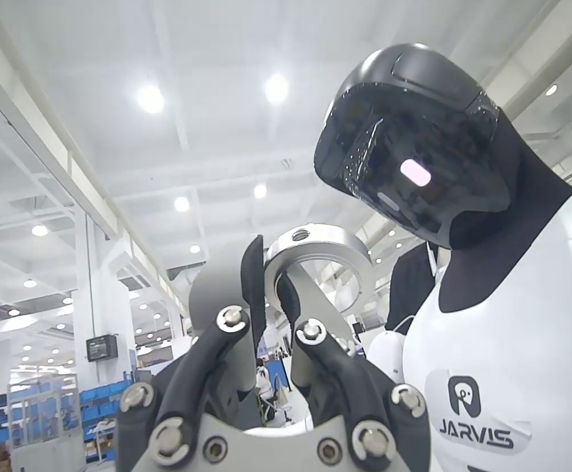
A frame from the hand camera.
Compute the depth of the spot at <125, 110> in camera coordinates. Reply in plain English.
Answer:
I'd estimate 4.15m.
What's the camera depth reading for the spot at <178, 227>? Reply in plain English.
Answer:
Estimated at 6.66m.
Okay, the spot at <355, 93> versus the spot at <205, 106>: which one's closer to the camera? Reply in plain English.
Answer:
The spot at <355, 93>, I think.
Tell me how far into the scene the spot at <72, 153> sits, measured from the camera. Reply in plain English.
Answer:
It's about 4.30m away.
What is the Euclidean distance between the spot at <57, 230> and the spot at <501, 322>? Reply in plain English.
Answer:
Around 6.97m, point to point.
